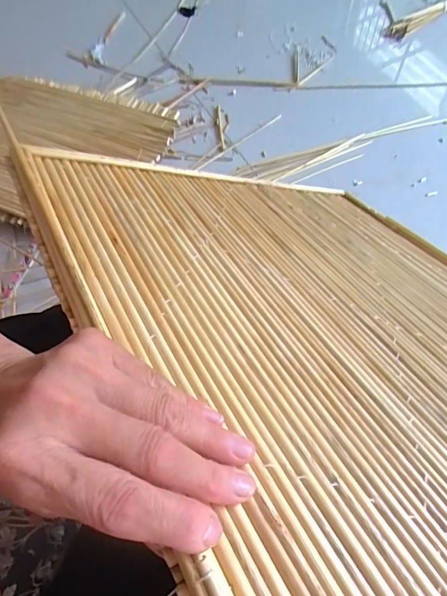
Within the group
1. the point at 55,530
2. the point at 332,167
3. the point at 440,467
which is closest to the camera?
the point at 440,467

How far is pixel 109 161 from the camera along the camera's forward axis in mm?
377

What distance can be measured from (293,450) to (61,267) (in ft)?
0.611

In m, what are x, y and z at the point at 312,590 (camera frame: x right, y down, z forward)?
(0.040, 0.130, 0.151)

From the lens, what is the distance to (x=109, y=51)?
112.1cm

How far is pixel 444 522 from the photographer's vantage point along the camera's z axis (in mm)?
188

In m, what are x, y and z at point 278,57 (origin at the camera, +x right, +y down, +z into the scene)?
(0.161, -0.686, 1.106)

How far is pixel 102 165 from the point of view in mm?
373

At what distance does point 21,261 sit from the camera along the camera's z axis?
0.796 meters

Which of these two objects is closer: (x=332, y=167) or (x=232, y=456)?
(x=232, y=456)

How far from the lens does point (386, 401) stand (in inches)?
9.74

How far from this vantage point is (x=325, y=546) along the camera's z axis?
0.167 m

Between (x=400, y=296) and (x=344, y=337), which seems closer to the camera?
(x=344, y=337)

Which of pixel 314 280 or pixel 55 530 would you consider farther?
pixel 314 280

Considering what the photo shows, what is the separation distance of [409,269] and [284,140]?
0.678 metres

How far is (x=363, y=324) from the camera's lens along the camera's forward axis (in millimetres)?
307

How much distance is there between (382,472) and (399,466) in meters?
0.014

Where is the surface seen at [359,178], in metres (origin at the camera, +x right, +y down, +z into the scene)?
(0.332, -0.286, 0.894)

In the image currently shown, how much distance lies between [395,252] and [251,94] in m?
0.760

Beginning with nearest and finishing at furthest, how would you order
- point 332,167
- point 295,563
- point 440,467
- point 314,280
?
1. point 295,563
2. point 440,467
3. point 314,280
4. point 332,167

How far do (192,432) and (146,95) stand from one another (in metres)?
1.037

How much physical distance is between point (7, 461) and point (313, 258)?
1.030ft

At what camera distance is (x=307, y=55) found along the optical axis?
1.105 meters
